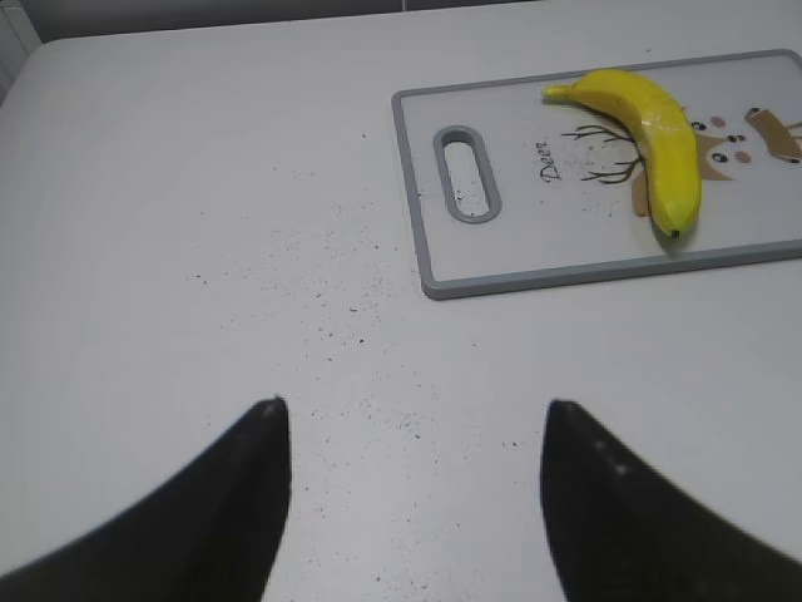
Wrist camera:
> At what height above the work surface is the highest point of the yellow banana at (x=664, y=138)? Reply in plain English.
Its top is 4.0 cm up.
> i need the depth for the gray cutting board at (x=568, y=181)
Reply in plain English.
Roughly 46.4 cm from the viewpoint.
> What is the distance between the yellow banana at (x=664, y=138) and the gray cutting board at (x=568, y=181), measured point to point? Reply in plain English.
I get 7.2 cm.
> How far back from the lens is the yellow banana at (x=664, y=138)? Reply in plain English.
Approximately 44.4 cm.
